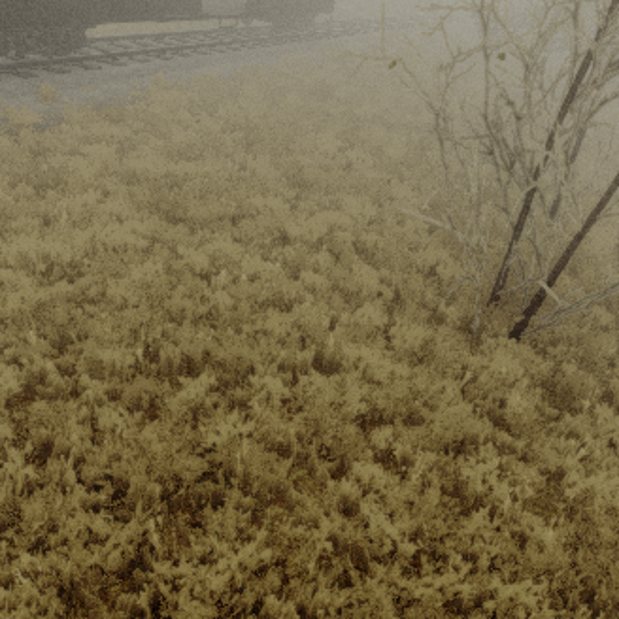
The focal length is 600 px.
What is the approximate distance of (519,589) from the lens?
4.57 metres

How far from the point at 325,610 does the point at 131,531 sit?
160 cm

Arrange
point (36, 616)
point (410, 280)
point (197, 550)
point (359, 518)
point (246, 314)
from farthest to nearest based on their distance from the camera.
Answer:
point (410, 280)
point (246, 314)
point (359, 518)
point (197, 550)
point (36, 616)

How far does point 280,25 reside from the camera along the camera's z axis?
24.7m

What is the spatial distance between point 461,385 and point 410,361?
697mm

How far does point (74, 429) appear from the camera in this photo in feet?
18.4

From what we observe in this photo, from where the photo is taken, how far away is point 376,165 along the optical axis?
14.1 metres

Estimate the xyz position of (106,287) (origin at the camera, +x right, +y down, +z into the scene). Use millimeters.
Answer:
(-2571, -269, 7788)

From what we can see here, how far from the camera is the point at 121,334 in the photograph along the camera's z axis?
6.51 metres

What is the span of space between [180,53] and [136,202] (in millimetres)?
11164

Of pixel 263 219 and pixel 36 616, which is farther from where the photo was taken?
pixel 263 219

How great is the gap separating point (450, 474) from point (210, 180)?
6967 mm

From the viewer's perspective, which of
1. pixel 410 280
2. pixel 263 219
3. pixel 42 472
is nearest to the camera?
pixel 42 472

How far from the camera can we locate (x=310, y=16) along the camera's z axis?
26.6m

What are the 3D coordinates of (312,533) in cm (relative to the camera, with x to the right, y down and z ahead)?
(3, 198, 528)

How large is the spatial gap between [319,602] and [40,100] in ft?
40.9

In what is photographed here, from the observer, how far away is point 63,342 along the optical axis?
7.09 meters

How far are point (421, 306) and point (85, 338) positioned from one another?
472cm

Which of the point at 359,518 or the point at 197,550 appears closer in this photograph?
the point at 197,550

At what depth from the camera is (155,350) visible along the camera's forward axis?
7108 millimetres

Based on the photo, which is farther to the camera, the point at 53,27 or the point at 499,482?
the point at 53,27

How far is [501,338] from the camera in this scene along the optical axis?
792cm

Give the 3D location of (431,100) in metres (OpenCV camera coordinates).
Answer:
(1.56, -2.64, 7.68)
